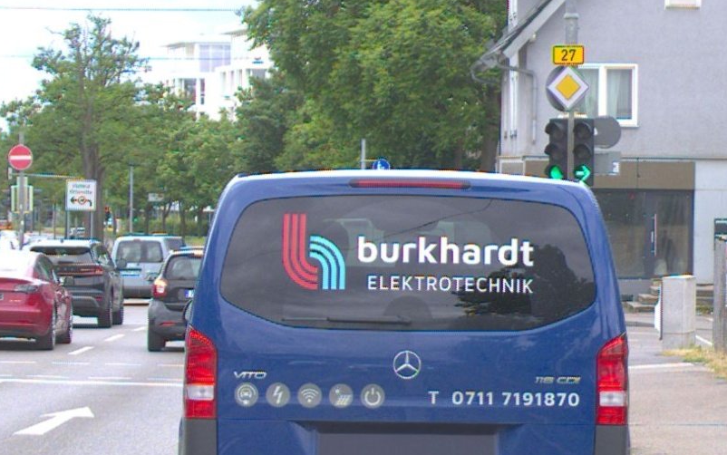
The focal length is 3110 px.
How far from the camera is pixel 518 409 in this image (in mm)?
11945

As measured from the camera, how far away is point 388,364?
471 inches

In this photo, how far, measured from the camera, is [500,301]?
11962mm

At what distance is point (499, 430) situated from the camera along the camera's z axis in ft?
39.2

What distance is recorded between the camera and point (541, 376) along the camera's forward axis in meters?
11.9

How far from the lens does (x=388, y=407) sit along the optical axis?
11918 mm
